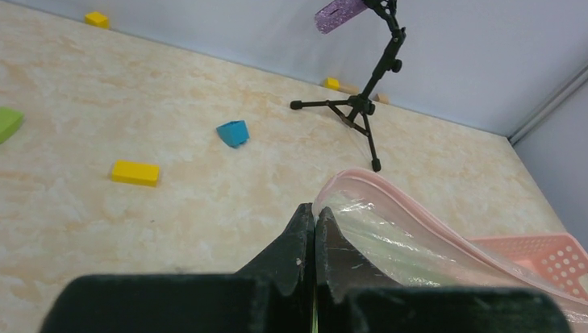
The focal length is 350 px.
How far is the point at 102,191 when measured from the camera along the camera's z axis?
0.416 meters

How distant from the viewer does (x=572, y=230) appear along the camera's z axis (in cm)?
74.4

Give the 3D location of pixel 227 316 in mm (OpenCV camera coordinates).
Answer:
(-6, 14, 32)

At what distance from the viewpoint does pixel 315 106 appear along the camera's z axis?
63.9 cm

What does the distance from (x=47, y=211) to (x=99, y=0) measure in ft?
1.328

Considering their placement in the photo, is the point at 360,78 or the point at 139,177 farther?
the point at 360,78

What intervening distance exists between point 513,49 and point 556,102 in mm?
219

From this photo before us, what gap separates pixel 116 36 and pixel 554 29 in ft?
2.784

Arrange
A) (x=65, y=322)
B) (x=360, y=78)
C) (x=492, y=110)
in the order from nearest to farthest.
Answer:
(x=65, y=322) < (x=360, y=78) < (x=492, y=110)

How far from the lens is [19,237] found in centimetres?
35.6

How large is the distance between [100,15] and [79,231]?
16.42 inches

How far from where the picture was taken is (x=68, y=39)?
563 millimetres

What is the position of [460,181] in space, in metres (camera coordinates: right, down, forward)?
(0.334, 0.031, 0.680)

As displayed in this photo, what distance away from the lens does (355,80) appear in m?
0.768

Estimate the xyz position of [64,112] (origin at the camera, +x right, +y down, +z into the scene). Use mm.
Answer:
(-300, -71, 471)

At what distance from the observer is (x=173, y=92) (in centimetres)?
56.7

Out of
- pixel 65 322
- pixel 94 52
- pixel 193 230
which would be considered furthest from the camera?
pixel 94 52

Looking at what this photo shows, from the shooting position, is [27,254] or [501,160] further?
[501,160]

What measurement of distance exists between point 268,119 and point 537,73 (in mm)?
644

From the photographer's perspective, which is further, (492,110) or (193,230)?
(492,110)

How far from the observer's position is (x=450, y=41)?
2.300ft

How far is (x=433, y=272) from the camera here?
0.172 meters

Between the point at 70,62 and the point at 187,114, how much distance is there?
184mm
